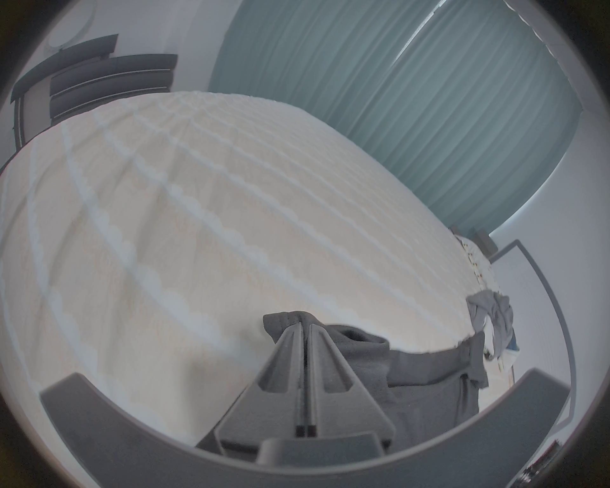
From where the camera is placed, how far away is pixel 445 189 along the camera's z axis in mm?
1102

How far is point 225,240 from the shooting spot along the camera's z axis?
0.470 feet

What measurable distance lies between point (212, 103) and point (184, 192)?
0.41 metres

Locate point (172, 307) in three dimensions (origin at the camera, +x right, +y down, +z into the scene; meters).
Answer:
(-0.093, 0.045, 0.093)

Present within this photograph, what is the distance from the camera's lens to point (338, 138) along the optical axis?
2.513 ft

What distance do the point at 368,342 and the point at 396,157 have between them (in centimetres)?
146.7

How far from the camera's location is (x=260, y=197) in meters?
0.20

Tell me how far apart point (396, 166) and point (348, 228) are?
52.15 inches

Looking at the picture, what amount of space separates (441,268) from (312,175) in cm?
45.0

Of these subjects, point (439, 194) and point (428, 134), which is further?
point (439, 194)

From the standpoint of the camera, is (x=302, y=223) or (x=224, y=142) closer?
(x=302, y=223)

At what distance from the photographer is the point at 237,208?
172mm

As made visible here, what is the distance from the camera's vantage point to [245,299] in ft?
0.40

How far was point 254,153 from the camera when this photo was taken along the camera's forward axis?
0.26m

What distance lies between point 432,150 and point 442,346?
56.48 inches

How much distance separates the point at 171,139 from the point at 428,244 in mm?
679

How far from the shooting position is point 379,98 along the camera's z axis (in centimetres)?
93.1

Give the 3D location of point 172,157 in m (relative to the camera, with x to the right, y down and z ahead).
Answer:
(-0.173, -0.113, 0.164)

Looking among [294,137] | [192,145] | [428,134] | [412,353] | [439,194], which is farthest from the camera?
[439,194]

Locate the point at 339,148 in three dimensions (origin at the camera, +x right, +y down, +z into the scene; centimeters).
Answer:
(14.4, -38.3, 60.2)

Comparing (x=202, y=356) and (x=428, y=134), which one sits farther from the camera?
(x=428, y=134)

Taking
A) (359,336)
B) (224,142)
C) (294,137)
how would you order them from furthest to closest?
(294,137)
(224,142)
(359,336)

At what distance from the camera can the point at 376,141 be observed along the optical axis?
114.1cm
